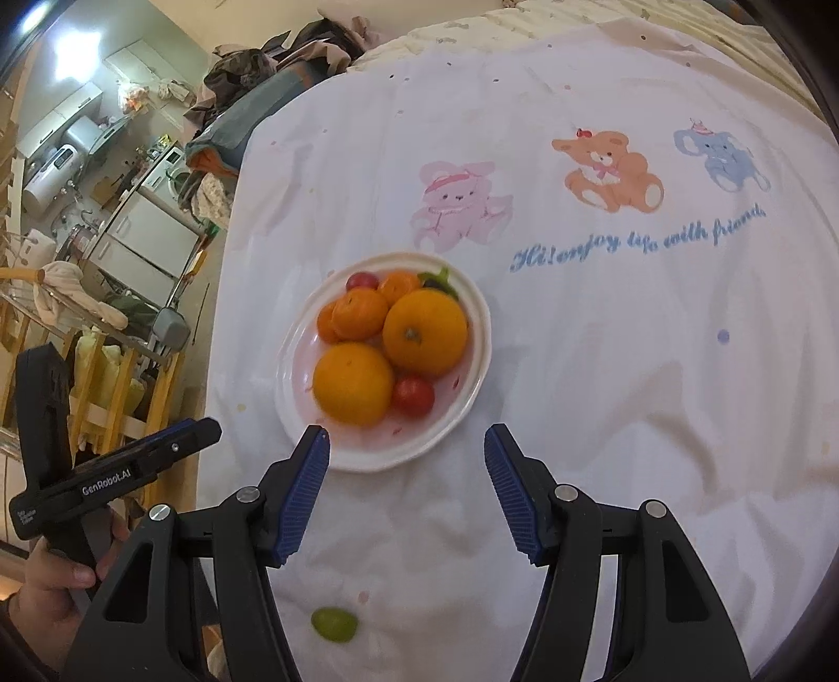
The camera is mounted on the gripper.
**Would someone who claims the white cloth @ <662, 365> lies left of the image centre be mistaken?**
yes

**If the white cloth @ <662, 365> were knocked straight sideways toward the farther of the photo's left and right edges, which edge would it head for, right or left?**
left

